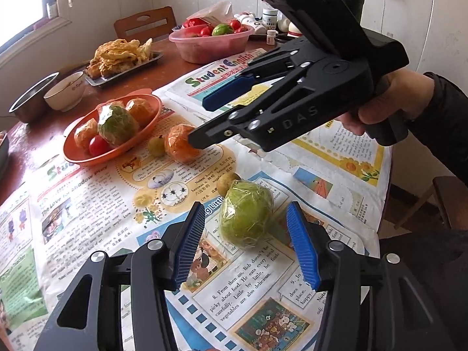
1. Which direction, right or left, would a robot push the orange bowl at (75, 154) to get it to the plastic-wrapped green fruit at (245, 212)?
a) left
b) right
b
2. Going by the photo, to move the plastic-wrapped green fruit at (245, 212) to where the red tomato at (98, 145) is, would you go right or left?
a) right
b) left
b
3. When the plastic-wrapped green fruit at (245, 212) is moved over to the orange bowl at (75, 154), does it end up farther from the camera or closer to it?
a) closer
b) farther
b
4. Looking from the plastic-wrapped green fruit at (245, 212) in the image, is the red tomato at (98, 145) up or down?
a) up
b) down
a
